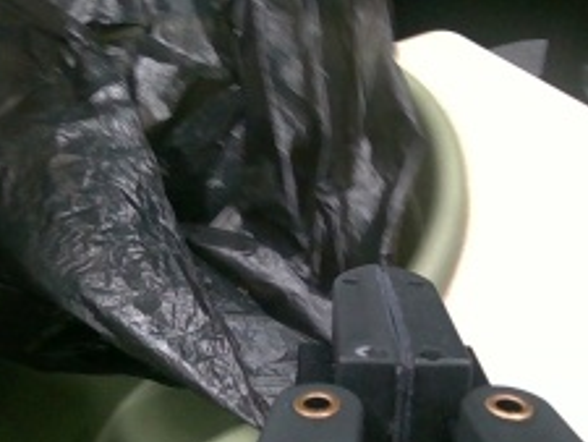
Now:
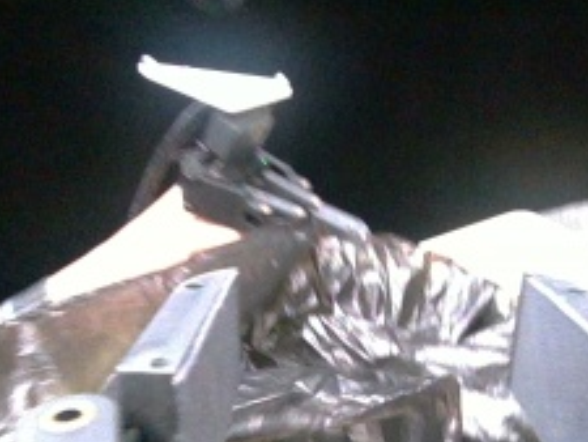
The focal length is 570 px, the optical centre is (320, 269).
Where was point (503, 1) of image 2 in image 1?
out of view
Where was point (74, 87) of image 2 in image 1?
out of view
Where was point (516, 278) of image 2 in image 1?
hidden
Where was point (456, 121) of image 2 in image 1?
out of view
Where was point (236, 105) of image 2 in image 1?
out of view
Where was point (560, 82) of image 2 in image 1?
out of view
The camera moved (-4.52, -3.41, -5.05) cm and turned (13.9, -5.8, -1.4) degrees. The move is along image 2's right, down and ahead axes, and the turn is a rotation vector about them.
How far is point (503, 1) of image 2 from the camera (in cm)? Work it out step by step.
Match in image 1: out of view, so can't triangulate
Depth by eye ≈ 134.4 cm
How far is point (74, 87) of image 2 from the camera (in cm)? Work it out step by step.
Match in image 1: out of view, so can't triangulate
Depth by eye ≈ 111.8 cm
